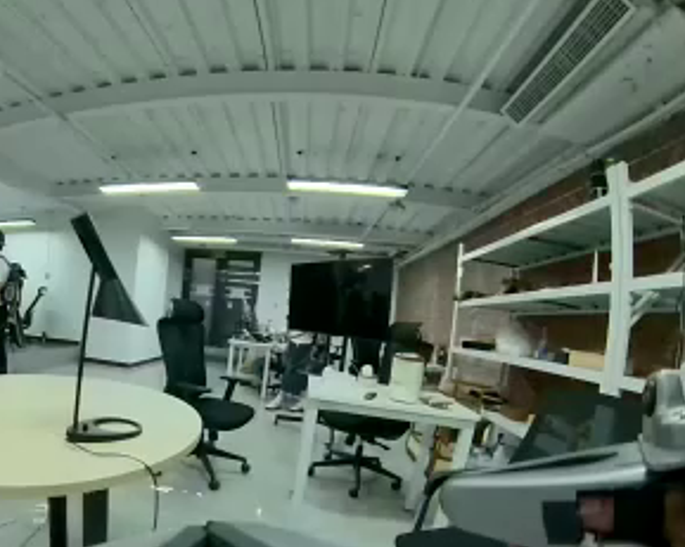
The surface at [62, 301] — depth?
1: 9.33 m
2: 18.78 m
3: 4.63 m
3
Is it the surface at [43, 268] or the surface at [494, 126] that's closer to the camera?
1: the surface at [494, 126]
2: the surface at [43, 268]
1
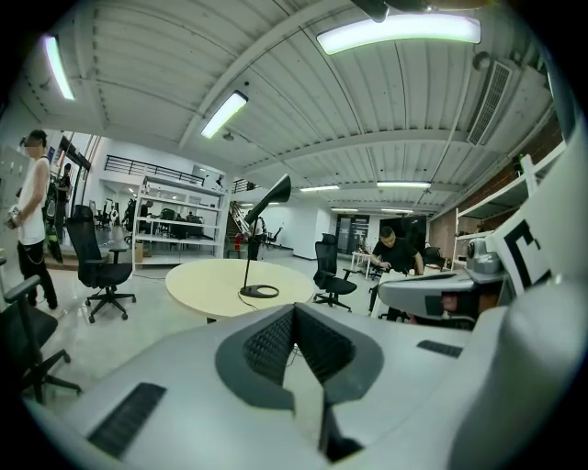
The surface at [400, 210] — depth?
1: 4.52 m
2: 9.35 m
1
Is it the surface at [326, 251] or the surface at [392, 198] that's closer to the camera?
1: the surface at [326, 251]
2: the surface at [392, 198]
1
